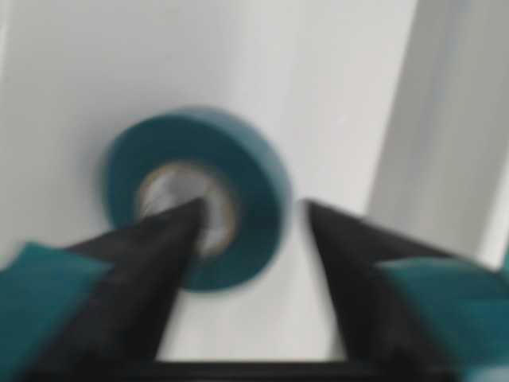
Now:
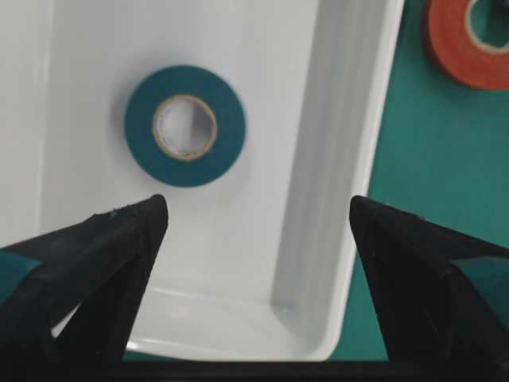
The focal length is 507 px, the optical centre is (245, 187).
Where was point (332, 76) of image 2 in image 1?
[424, 129]
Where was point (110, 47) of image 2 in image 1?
[89, 67]
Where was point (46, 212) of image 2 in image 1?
out of view
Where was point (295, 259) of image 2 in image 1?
out of view
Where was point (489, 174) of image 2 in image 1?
out of view
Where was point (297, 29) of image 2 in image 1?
[377, 55]
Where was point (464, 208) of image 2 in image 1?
out of view
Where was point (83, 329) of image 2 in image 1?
on the gripper
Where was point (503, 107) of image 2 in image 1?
out of view
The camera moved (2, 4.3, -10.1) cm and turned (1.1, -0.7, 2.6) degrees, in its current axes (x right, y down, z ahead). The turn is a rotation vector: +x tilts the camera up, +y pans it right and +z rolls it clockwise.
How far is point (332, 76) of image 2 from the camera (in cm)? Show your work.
Match in image 1: (424, 129)
Lens distortion: small
Without the rotation = (424, 129) rotated by (-1.1, 0.7, -2.6) degrees = (428, 130)
Disparity in x = 428 − 332 = 96 px
Pixels from centre = 428 − 245 = 183 px
Depth = (focal length × move right − pixels from centre × move ahead) / disparity = (507 × 2 − 183 × (-10.1)) / 96 = (1014 − (-1848.3)) / 96 = 2862.3 / 96 = 29.8 cm
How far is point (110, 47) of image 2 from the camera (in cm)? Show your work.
Match in image 1: (89, 67)
Lens distortion: small
Without the rotation = (89, 67) rotated by (-1.1, 0.7, -2.6) degrees = (91, 85)
Disparity in y = 85 − 47 = 38 px
Pixels from centre = 85 − 187 = -102 px
Depth = (focal length × move down − pixels from centre × move ahead) / disparity = (507 × 4.3 − (-102) × (-10.1)) / 38 = (2180.1 − 1030.2) / 38 = 1149.9 / 38 = 30.3 cm
